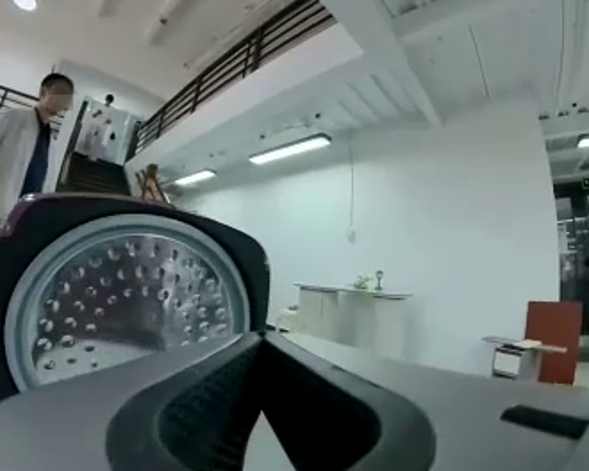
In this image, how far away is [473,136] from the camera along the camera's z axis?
7.498ft

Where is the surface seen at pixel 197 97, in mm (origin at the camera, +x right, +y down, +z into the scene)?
(-1431, -2074, 3534)

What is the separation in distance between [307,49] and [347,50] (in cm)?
43.4

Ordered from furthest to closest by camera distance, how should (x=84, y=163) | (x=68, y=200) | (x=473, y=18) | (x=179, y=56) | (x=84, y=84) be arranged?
(x=179, y=56) → (x=84, y=84) → (x=84, y=163) → (x=473, y=18) → (x=68, y=200)

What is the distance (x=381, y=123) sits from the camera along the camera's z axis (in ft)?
9.535

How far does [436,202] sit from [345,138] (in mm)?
1345

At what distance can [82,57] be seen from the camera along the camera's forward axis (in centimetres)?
434.0

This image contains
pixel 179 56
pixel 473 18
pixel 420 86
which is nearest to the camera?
pixel 473 18

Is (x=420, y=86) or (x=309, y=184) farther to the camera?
(x=309, y=184)

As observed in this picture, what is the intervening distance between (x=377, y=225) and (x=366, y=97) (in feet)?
4.338

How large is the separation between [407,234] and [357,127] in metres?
1.387

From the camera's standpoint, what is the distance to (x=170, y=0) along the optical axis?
4150 mm

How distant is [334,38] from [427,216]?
181.0 centimetres

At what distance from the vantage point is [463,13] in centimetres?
121.6

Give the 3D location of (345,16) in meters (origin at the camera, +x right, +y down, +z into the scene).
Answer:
(0.341, -1.271, 1.296)

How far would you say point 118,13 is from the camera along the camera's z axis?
4357 mm

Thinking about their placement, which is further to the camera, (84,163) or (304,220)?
(84,163)

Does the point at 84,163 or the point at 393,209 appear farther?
the point at 84,163

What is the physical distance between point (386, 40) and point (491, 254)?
75.28 inches

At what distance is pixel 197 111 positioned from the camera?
312.2 centimetres

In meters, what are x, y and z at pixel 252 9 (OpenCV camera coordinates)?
(-0.768, -4.829, 4.562)

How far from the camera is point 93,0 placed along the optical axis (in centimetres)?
381.9

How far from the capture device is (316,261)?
3.251m
